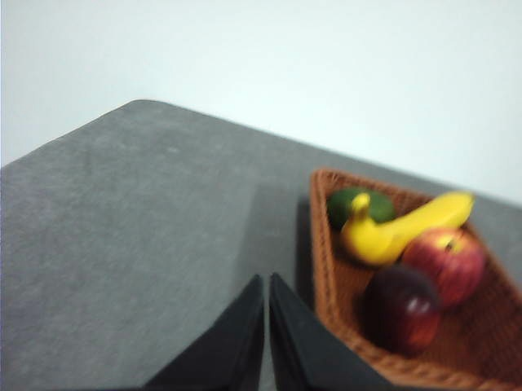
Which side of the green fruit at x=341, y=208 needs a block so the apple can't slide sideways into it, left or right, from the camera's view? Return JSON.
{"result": "right"}
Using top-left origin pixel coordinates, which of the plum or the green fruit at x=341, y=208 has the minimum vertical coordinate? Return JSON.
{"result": "the green fruit"}
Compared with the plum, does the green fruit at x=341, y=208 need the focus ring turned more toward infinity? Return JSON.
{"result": "yes"}
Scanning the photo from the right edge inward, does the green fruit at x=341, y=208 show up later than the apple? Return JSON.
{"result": "yes"}
